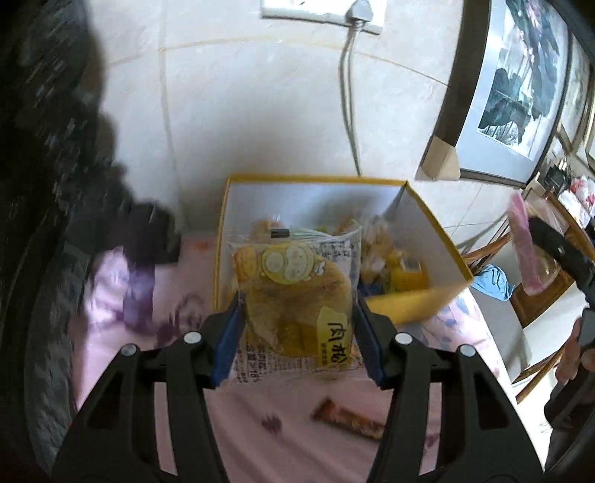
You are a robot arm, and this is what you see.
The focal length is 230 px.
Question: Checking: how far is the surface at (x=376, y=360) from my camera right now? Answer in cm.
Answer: The surface at (x=376, y=360) is at a depth of 6.6 centimeters.

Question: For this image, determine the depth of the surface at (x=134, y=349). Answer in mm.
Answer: Measured from the camera, the surface at (x=134, y=349) is 59 millimeters away.

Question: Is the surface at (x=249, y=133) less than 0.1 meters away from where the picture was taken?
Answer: no

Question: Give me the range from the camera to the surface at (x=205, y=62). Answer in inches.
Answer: In this image, the depth of the surface at (x=205, y=62) is roughly 8.4 inches.

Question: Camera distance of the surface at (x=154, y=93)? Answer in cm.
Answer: The distance from the camera to the surface at (x=154, y=93) is 22.1 centimeters.

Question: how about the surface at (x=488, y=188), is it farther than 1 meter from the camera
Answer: no

